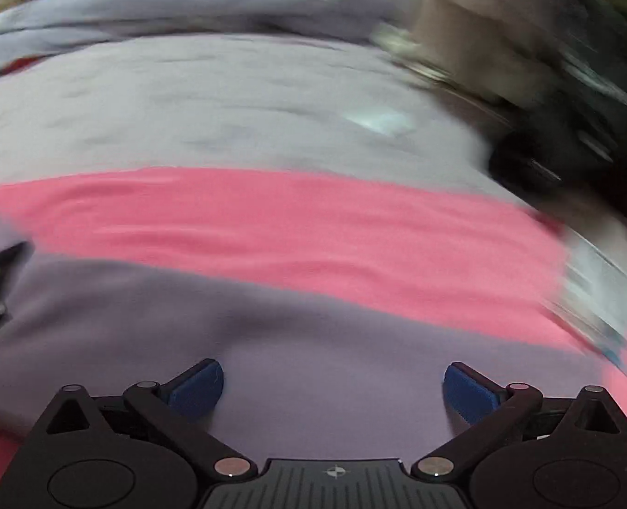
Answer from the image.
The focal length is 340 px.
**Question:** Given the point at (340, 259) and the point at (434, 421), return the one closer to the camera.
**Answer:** point at (434, 421)

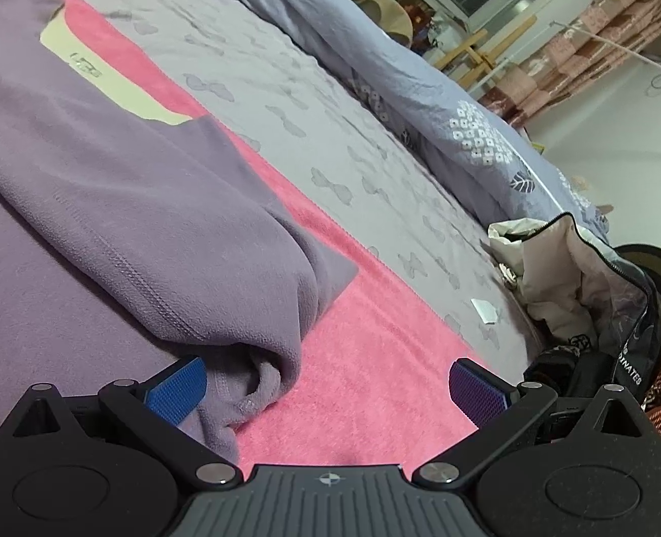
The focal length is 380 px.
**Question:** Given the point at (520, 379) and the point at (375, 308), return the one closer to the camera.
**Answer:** point at (375, 308)

